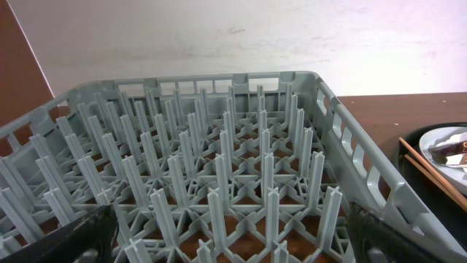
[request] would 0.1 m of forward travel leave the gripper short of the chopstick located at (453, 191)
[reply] yes
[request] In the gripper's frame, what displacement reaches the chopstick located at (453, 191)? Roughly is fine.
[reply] Move 27 cm right, 12 cm down and 16 cm forward.
